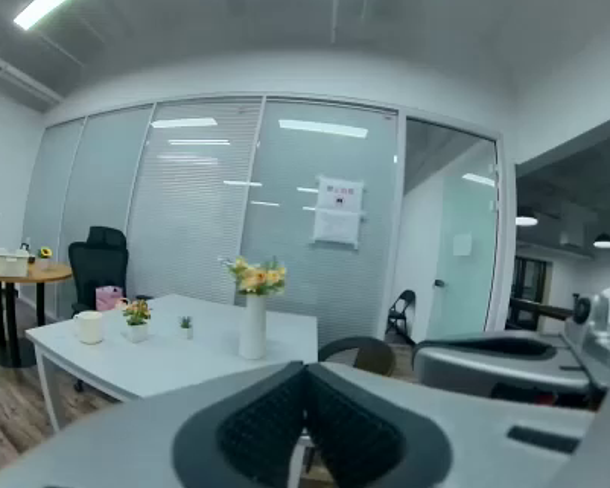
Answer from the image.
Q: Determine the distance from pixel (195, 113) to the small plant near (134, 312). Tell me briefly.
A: I'd say 177 centimeters.
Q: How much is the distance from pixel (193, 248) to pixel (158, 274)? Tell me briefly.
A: 39 centimeters
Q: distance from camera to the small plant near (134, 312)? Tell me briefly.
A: Approximately 67 centimeters.
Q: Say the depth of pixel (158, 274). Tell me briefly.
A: It's 165 centimeters away.
